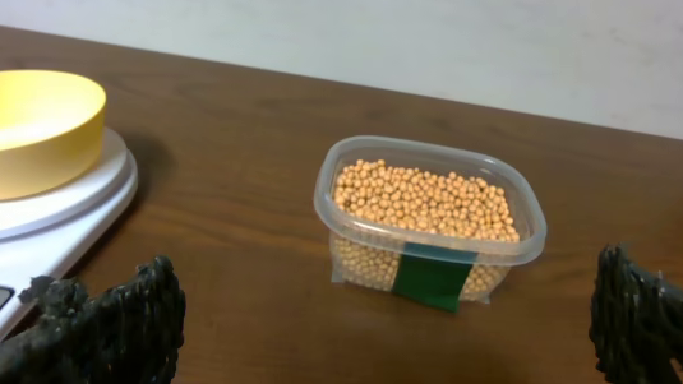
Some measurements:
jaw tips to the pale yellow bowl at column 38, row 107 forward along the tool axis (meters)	0.229
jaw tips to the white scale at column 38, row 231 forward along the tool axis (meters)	0.150
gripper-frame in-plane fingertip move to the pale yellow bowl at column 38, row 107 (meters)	left: 0.265 and down: 0.029
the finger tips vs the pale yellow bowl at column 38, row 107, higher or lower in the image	lower
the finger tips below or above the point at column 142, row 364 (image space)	above
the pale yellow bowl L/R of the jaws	left
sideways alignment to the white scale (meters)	left: 0.224
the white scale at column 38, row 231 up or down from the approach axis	down
